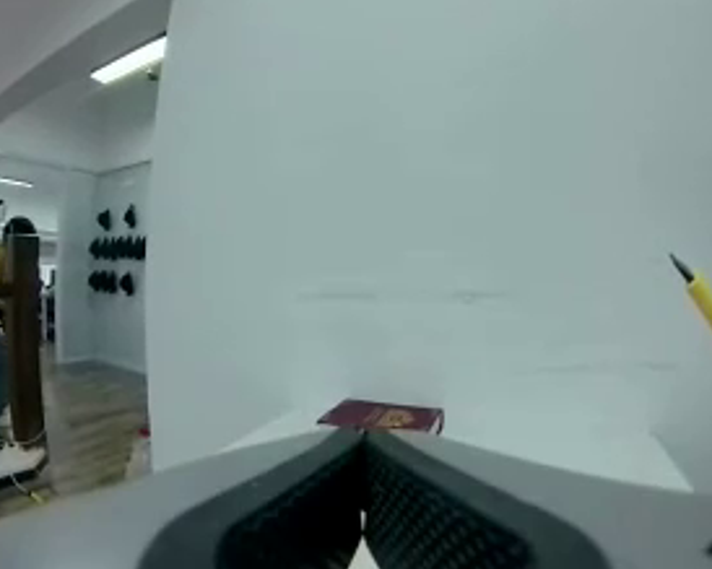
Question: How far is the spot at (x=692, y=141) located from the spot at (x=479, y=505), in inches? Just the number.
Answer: 35.9

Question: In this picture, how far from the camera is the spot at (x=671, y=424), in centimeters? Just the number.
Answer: 65.8

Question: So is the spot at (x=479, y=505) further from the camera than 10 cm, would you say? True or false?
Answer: false

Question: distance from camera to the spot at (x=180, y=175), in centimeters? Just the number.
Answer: 112.0

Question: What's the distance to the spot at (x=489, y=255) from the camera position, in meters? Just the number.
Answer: 0.788

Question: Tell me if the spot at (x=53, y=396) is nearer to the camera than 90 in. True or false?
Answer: false

